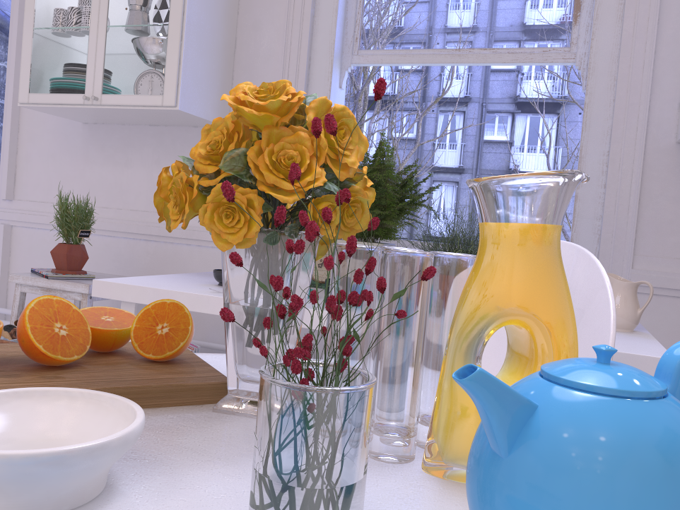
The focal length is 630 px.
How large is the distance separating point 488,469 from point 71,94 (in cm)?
269

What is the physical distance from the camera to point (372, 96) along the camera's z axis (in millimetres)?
6059

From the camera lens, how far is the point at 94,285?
181 centimetres

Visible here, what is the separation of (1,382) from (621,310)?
152cm

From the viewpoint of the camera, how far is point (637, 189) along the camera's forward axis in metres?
2.23

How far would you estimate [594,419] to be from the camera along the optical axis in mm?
314

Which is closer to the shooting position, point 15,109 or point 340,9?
point 340,9

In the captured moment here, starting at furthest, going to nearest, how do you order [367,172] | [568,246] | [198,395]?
[367,172]
[568,246]
[198,395]

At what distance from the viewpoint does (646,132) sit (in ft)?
7.33

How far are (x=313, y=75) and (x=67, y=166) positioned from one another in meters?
1.35

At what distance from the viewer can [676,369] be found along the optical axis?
1.21 ft

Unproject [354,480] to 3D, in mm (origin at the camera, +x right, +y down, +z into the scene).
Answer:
(9, 137, 381)

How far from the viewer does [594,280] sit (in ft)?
3.33

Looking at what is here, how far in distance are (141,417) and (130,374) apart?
237 millimetres

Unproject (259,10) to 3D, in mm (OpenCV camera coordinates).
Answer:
(-353, -1074, 2752)

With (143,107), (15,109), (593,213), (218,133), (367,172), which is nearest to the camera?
(218,133)

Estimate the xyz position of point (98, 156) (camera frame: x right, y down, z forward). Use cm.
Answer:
(-118, -48, 305)

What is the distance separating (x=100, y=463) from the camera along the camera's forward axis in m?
0.40

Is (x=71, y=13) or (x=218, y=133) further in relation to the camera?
(x=71, y=13)

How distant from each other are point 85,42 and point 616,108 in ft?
6.89

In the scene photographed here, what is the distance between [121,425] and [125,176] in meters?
2.72

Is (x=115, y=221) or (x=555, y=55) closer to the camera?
(x=555, y=55)

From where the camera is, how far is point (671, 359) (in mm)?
373
